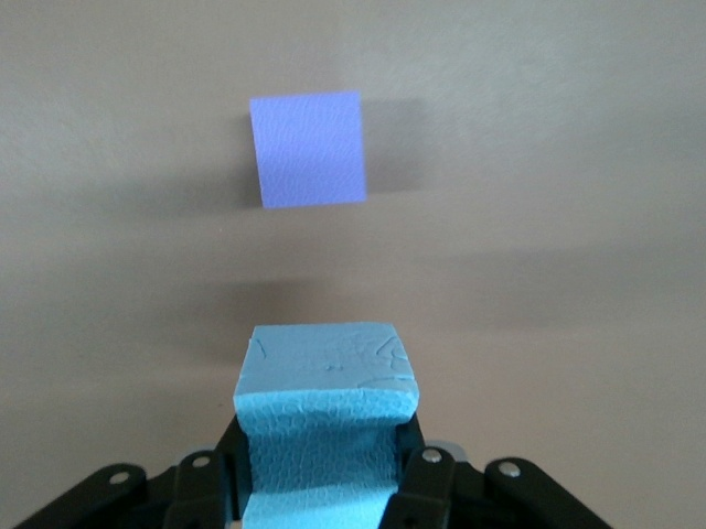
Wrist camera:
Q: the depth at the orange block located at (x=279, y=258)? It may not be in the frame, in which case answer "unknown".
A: unknown
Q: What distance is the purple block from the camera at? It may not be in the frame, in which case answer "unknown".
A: About 8.9 inches
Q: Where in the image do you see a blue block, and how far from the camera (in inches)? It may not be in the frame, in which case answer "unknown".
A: (x=327, y=413), 5.4 inches
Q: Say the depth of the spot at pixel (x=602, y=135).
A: About 11.1 inches
